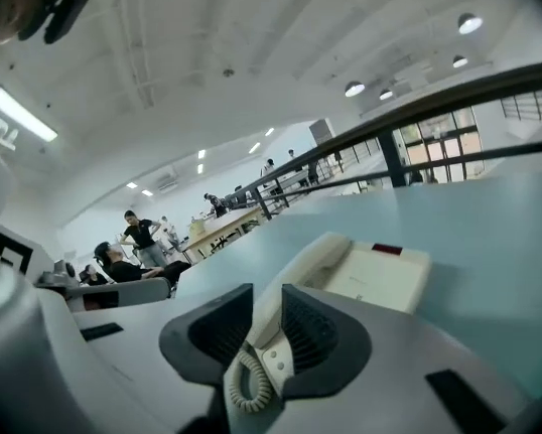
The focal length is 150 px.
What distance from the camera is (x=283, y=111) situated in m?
3.610

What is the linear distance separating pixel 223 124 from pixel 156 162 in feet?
5.423

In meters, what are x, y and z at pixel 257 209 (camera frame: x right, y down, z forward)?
(-0.141, -0.073, 1.567)

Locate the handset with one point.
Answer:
(311, 257)

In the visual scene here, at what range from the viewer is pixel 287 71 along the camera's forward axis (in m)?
3.094

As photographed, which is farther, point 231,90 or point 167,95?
point 231,90

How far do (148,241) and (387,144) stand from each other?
116.69 inches

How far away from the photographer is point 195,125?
273.1 centimetres

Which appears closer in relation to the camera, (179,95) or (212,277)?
(212,277)

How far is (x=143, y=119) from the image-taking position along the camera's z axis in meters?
2.141

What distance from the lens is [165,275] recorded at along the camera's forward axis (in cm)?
149.4

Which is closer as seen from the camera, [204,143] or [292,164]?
[292,164]

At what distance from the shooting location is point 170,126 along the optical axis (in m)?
2.482

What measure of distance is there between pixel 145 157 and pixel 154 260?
1969 mm

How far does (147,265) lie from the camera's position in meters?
2.023

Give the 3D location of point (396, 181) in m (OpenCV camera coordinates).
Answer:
(0.546, -0.147, 0.540)

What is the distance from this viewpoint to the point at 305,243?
44.5 cm

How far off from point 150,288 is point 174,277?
6.167 ft
